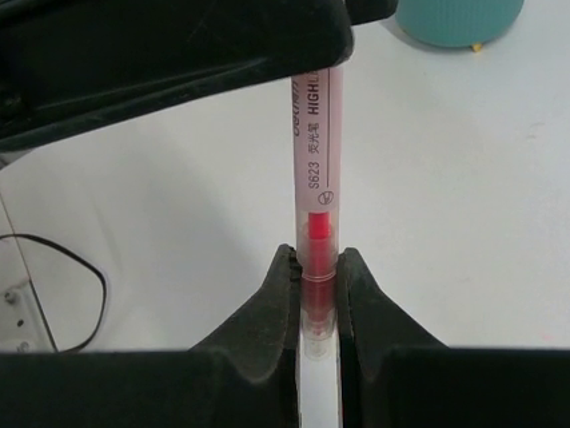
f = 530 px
Operator: How far is the surface at (115, 102) from me, looking through this camera? [inches]
Robot: 4.0 inches
Operator: The surface at (402, 337) or the surface at (486, 59): which one is nearer the camera?
Robot: The surface at (402, 337)
Operator: Does the camera see the surface at (299, 159) from a shorter distance than the surface at (179, 268)?
Robot: Yes
Operator: Could you check if the surface at (395, 60) is closer to the camera than 30 inches?
Robot: Yes
Operator: What depth does the camera see the surface at (226, 305) at? [inches]
Robot: 18.3 inches
Operator: How far from the surface at (402, 337) is the surface at (299, 159)? [inches]
Robot: 1.7 inches
Operator: If you measured straight from the surface at (395, 60) to the surface at (486, 59) with a ruler, what would you get? [inches]
Robot: 3.8 inches
